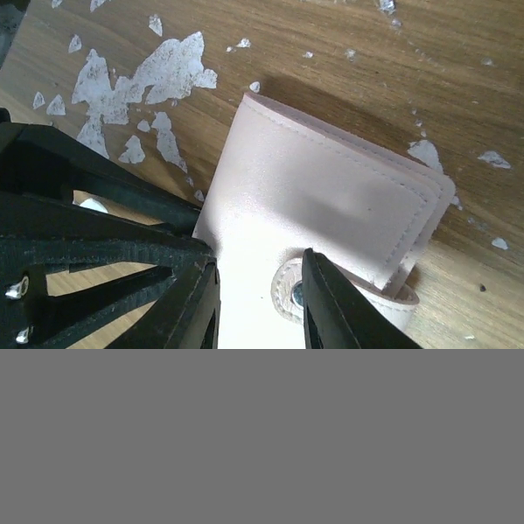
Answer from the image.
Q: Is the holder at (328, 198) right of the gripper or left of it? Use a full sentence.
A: In the photo, the holder at (328, 198) is found to the right of the gripper.
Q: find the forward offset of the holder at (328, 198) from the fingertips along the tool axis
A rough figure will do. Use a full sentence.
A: The forward offset of the holder at (328, 198) from the gripper's fingertips along the tool axis is 2 cm.
